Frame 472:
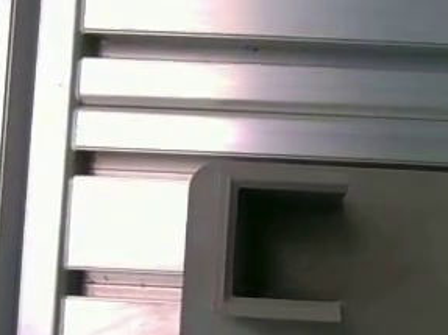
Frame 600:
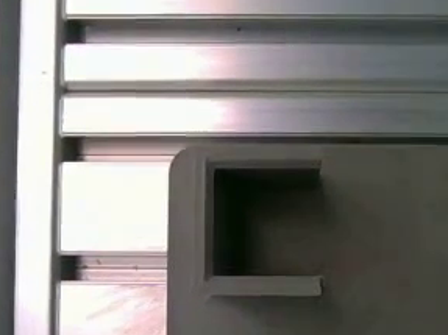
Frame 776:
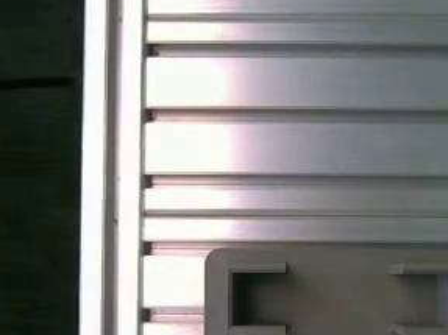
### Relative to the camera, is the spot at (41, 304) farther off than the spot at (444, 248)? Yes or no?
yes

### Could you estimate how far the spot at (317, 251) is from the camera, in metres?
0.353

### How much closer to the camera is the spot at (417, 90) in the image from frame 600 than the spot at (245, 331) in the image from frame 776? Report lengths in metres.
0.105

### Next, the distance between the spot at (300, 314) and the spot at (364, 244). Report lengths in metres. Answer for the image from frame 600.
0.030

